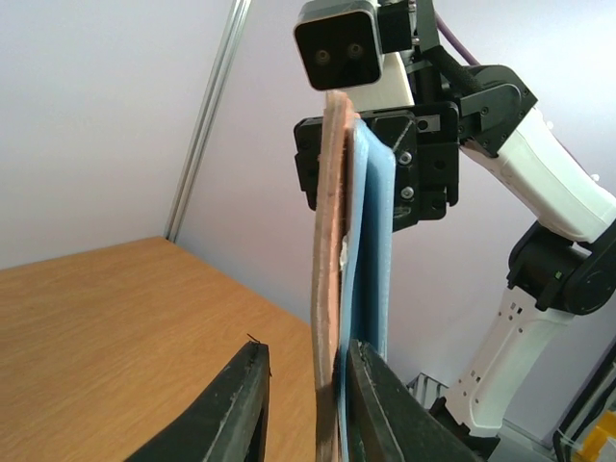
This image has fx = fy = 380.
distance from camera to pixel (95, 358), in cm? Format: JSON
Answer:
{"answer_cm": 55.1}
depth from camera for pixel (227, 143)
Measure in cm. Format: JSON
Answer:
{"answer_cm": 93.8}
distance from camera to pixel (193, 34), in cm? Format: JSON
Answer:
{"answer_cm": 80.2}
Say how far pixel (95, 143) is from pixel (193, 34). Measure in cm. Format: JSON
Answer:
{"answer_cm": 31.4}
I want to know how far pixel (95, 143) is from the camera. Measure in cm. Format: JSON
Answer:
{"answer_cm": 71.5}
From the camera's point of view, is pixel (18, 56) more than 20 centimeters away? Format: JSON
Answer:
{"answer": true}
